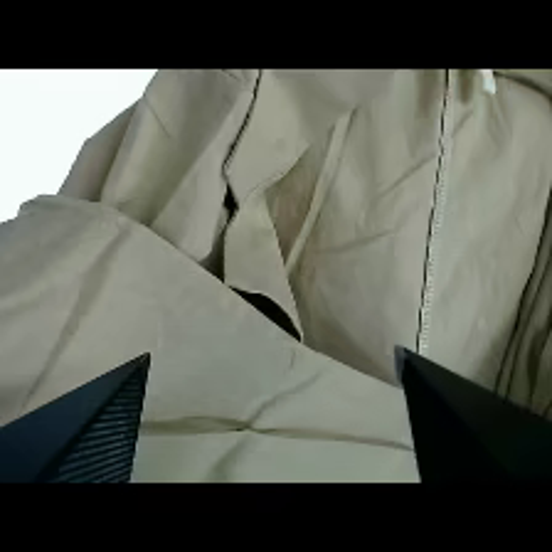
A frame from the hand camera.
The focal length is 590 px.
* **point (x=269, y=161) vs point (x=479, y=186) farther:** Point (x=479, y=186)
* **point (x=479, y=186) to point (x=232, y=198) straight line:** 6.2 in
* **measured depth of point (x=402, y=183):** 13.2 in
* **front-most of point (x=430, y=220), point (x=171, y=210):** Point (x=171, y=210)
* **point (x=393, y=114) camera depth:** 12.9 in
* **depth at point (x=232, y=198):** 11.5 in
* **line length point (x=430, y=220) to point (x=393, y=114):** 2.5 in
